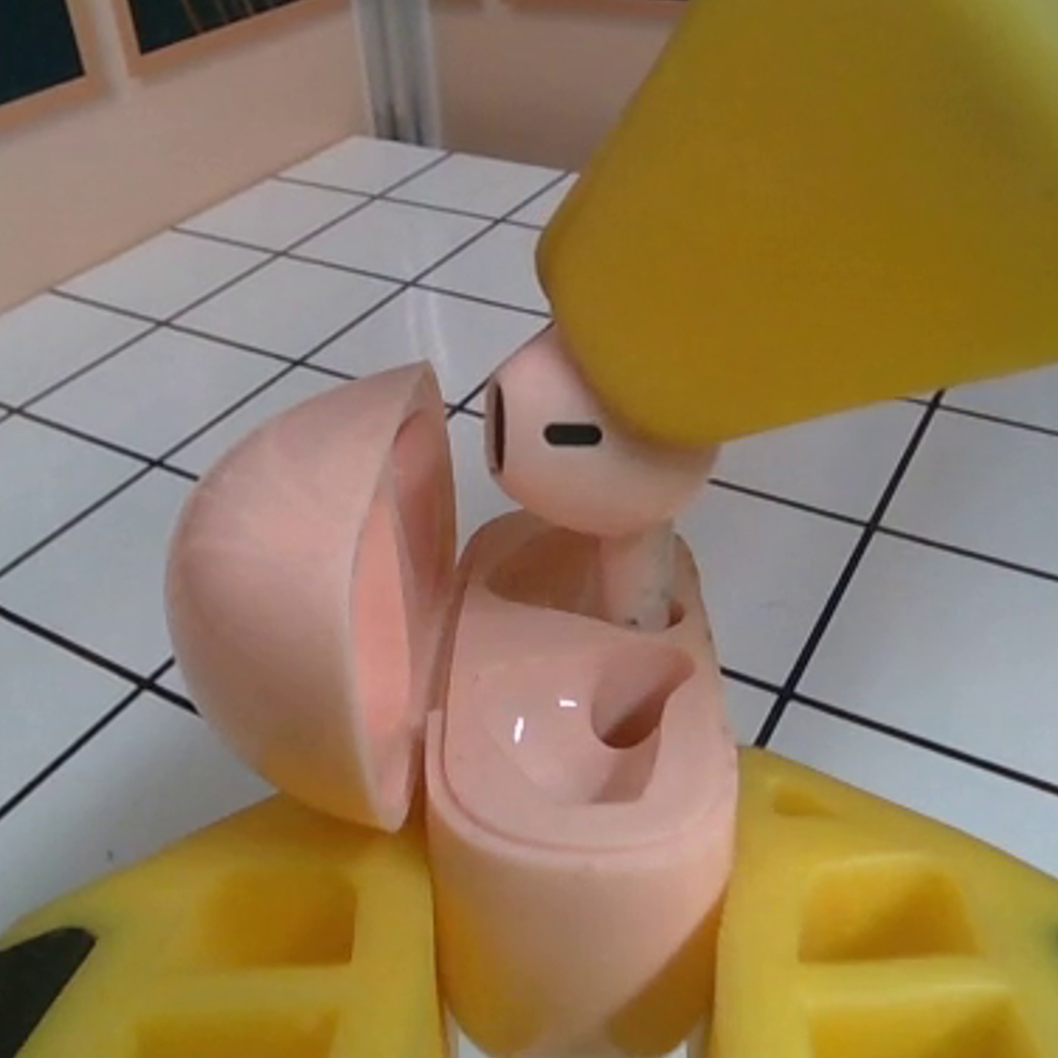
- the earbud at (561,454)–the lid at (316,538) distance: 0.7 in.
- the lid - width: 0.8 in.
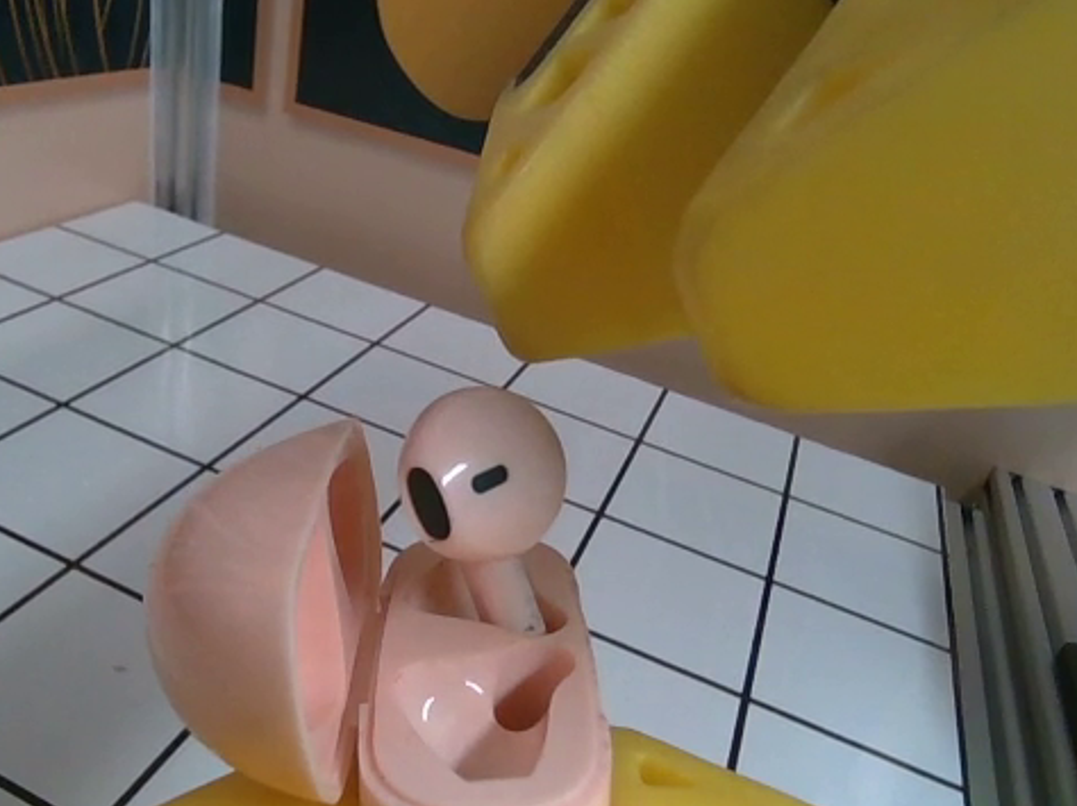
- the pink charging case at (307,670)–the lid at (266,573) distance: 0.3 in.
- the earbud - width: 0.5 in.
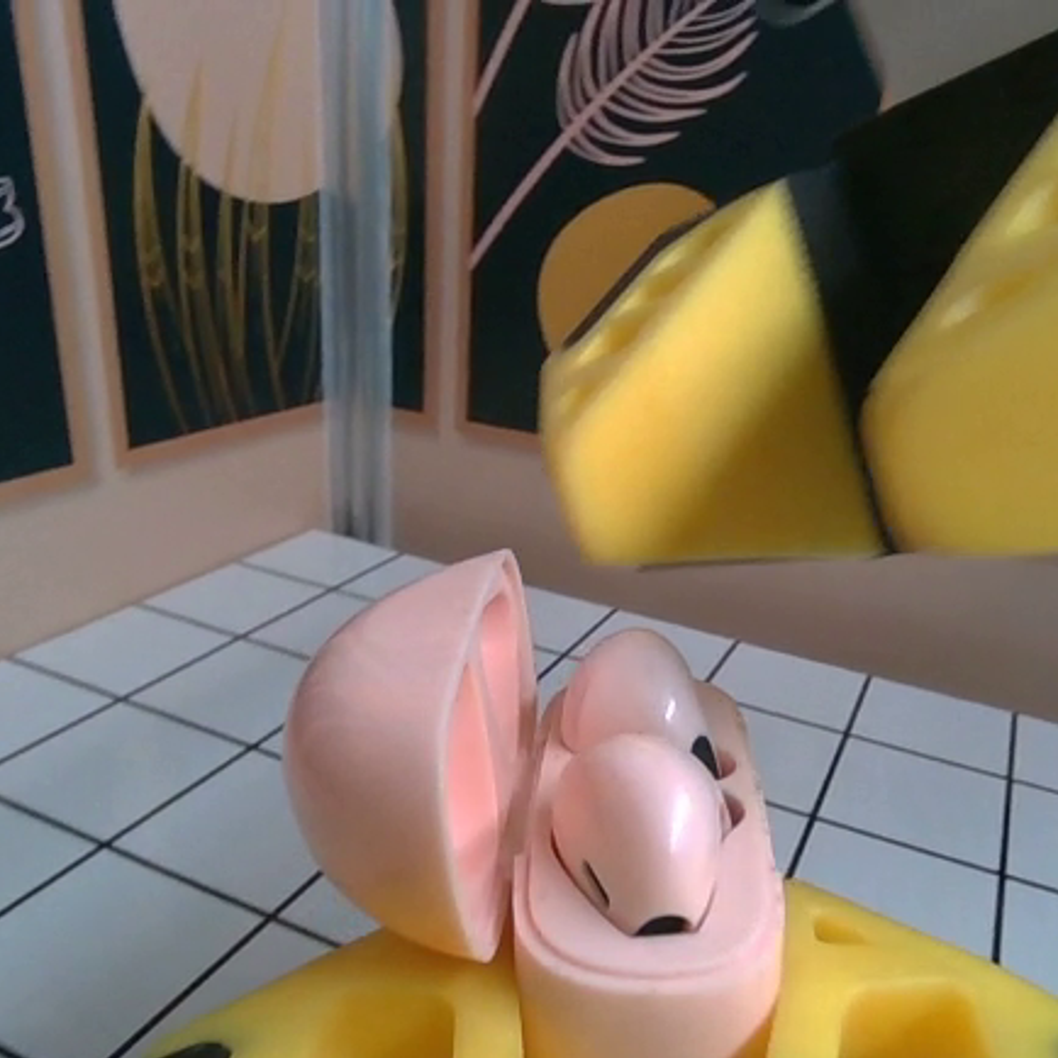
- the salmon-pink charging case at (420,756)–the seated earbud at (637,815) distance: 0.6 in.
- the seated earbud at (637,815) - width: 0.5 in.
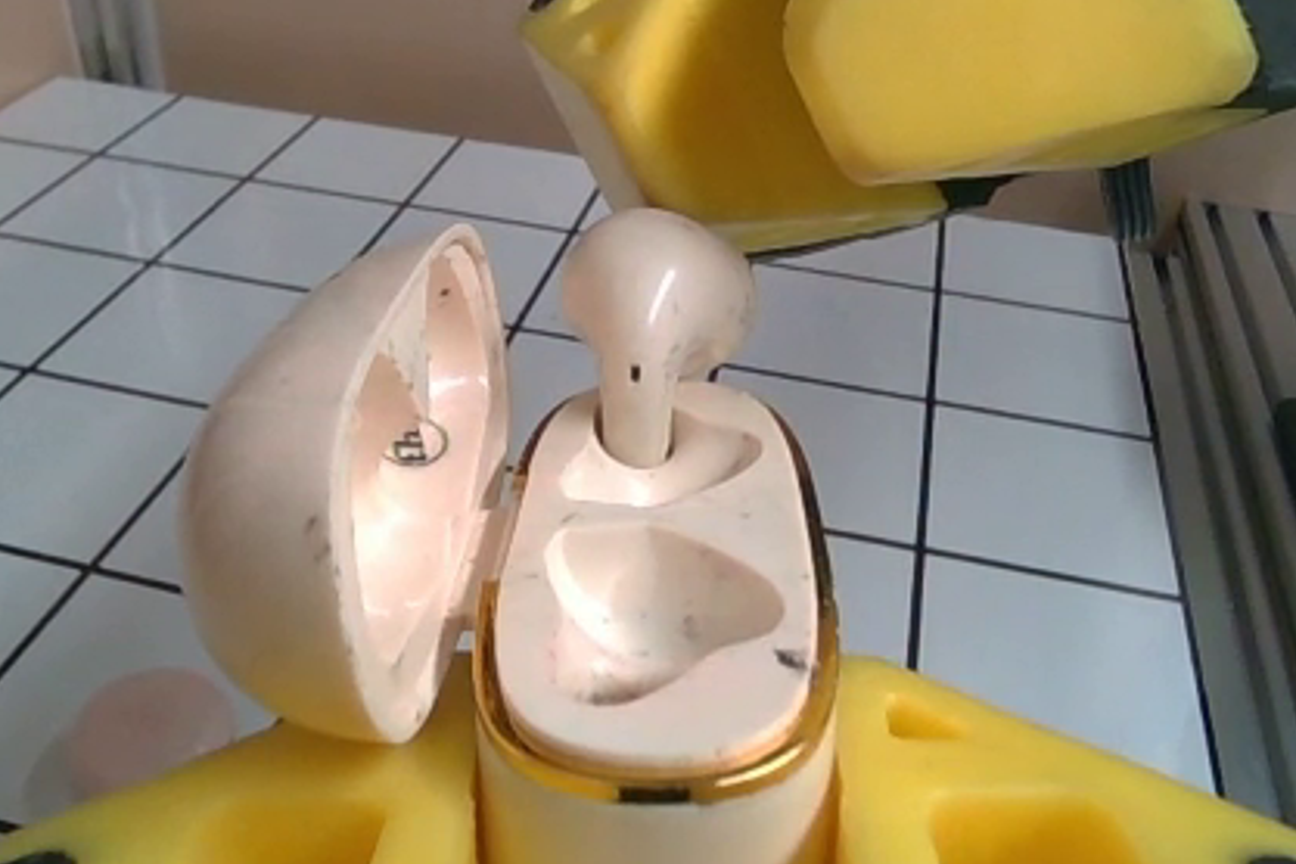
- the lid at (349,455)–the earbud at (654,287) distance: 1.0 in.
